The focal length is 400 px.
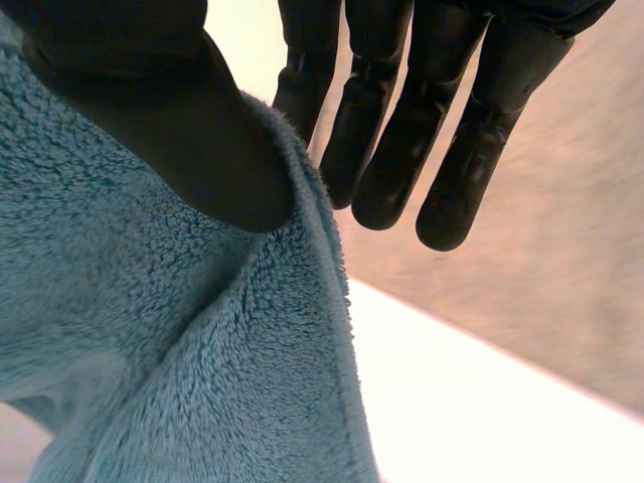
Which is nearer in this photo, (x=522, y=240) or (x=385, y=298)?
(x=522, y=240)

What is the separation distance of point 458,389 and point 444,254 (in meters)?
0.239

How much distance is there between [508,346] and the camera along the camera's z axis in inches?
22.58

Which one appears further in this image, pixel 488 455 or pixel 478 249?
pixel 478 249

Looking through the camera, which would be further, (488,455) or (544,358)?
(544,358)

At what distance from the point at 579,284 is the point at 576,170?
147mm

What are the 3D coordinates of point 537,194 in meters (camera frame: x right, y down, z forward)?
(0.301, -0.060, 0.541)

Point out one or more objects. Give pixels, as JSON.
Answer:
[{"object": "towel", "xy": [152, 332]}]

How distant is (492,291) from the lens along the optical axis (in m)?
0.591

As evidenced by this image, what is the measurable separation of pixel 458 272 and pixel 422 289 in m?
0.075

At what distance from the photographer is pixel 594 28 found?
490 mm

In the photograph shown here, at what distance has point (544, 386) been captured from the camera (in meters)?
0.497

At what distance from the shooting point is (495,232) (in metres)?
0.586

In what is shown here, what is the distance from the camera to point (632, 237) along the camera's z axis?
46.6 centimetres

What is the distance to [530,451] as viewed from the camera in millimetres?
387

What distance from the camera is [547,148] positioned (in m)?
0.531

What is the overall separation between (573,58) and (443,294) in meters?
0.376

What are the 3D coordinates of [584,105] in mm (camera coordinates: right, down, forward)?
(338, -169, 499)
